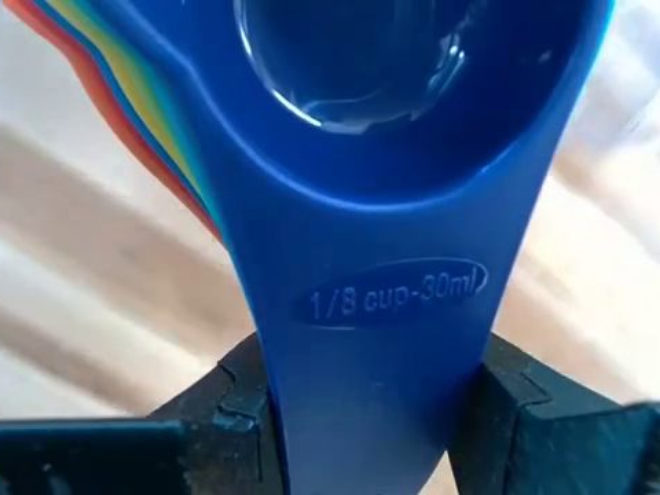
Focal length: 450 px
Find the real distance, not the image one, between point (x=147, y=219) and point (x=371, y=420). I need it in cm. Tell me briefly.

~16.0 centimetres

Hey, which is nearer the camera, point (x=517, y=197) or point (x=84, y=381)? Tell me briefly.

The closer one is point (x=517, y=197).

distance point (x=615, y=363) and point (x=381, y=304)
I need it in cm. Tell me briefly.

Estimated: 27.1 centimetres.

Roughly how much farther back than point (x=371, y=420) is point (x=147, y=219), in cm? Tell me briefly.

Point (x=147, y=219) sits 12.4 centimetres further back.

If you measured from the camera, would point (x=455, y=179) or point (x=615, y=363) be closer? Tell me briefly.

Should be point (x=455, y=179).

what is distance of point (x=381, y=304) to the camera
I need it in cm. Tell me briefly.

6.4 centimetres or so.

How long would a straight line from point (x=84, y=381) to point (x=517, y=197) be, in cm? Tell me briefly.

Around 21.6 centimetres.

